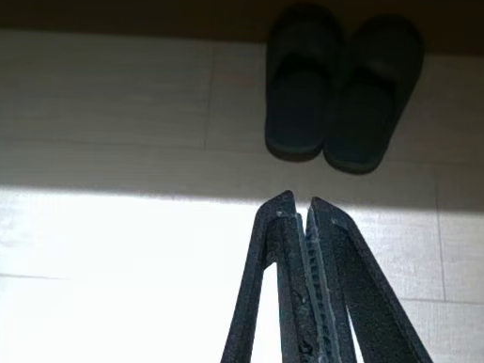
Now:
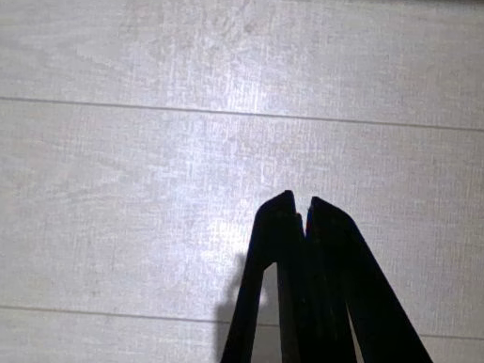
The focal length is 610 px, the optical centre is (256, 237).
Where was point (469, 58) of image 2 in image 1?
[407, 247]
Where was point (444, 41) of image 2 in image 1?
[387, 236]
